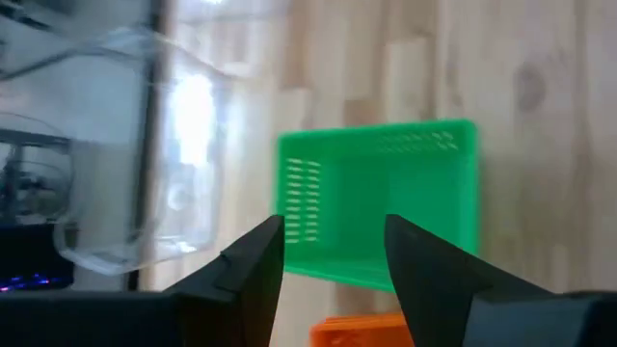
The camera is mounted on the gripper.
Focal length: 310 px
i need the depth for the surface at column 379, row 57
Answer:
315 millimeters
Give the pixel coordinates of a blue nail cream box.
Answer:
can't see any blue nail cream box
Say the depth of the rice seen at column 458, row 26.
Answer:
not in the image
